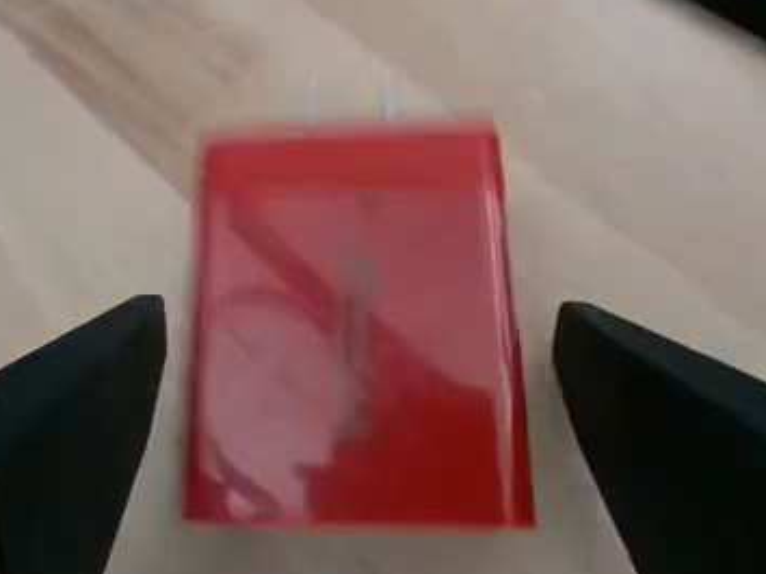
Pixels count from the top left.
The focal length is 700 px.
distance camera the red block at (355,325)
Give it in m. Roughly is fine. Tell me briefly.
Roughly 0.09 meters.
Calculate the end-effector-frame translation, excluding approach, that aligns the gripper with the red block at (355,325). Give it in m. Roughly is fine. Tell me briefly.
Roughly 0.00 meters to the left and 0.01 meters up.
